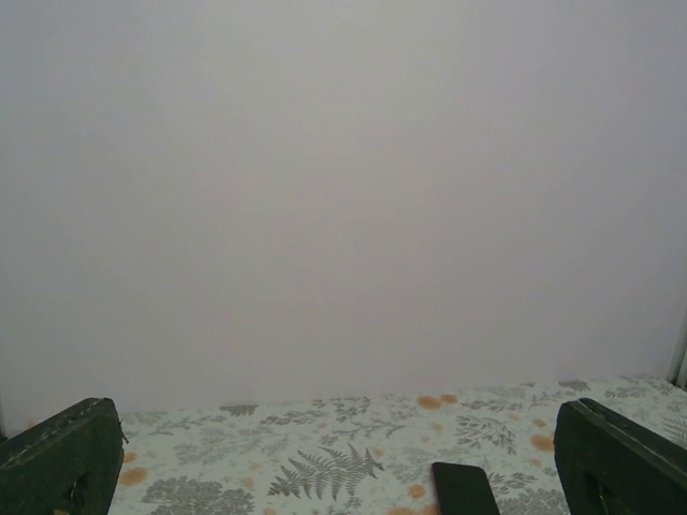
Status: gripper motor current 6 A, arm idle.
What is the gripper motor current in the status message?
6 A
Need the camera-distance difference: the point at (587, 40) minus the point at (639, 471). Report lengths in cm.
That's about 62.3cm.
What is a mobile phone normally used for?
It is used for making calls, sending messages and going online.
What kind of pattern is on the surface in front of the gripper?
A leafy, fern-like print
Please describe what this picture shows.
A dark, flat object that looks like a phone lies on a leaf-patterned surface in front of a plain pale wall, with dark gripper fingers at both sides.
